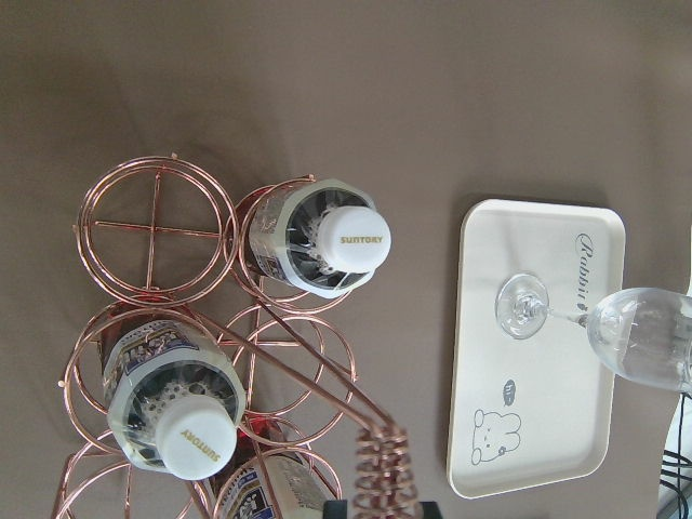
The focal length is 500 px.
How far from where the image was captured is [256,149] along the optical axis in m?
0.416

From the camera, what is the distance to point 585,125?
1.813 ft

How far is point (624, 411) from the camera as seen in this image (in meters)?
0.611

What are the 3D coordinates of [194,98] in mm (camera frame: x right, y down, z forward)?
(-120, -128, 395)

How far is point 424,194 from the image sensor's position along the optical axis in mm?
481

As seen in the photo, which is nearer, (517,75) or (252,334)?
(252,334)

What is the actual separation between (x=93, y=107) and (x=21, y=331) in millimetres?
170

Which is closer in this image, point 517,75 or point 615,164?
point 517,75

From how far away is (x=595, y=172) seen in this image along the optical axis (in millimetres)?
563

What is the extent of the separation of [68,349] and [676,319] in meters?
0.441

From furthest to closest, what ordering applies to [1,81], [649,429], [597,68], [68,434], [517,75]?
1. [649,429]
2. [597,68]
3. [517,75]
4. [68,434]
5. [1,81]

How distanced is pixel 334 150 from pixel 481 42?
19.2 centimetres

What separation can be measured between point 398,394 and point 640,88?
0.449 metres

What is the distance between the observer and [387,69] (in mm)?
457

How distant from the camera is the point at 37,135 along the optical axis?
1.165 feet

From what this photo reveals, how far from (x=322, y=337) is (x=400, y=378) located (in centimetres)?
9.4

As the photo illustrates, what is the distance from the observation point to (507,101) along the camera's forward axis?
51.0cm

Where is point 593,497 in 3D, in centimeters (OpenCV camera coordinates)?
(29.6, 28.3, 60.2)

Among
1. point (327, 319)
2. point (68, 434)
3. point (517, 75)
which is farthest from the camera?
point (517, 75)

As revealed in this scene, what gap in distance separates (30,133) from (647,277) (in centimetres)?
64.8

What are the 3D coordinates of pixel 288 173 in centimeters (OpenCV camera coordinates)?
(-5.0, -7.6, 42.8)

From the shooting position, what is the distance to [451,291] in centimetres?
50.1
